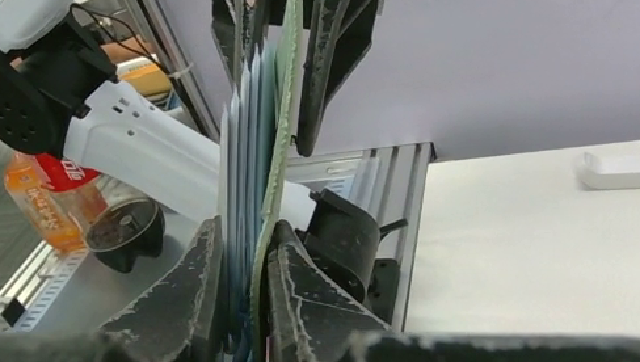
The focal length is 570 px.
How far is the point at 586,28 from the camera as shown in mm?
615

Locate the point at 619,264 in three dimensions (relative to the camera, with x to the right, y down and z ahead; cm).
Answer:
(25.4, 7.1, 51.9)

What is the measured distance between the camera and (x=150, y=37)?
0.71 m

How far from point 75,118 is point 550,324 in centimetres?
41.1

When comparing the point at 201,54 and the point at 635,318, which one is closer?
the point at 635,318

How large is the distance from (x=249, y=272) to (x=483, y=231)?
0.51 meters

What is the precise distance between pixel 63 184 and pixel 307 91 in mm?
526

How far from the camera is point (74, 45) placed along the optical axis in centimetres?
40.8

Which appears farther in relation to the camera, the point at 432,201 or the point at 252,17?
the point at 432,201

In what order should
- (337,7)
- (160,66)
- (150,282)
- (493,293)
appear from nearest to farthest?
(337,7) < (493,293) < (150,282) < (160,66)

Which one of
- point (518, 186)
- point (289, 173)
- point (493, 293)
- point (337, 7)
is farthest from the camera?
point (289, 173)

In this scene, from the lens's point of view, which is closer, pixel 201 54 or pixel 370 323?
pixel 370 323

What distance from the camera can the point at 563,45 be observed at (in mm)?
633

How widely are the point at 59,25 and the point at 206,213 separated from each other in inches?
6.97

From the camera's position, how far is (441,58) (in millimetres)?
674

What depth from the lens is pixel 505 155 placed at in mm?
736

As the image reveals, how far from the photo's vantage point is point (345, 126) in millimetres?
769

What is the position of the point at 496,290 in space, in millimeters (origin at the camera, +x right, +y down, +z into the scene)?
(157, 98, 535)

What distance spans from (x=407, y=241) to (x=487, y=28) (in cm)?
25.0

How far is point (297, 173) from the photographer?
0.79 meters

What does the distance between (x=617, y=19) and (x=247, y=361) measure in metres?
0.61

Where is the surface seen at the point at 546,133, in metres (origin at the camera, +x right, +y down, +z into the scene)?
(0.264, -0.058, 0.704)

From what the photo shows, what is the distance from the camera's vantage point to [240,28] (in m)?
0.18
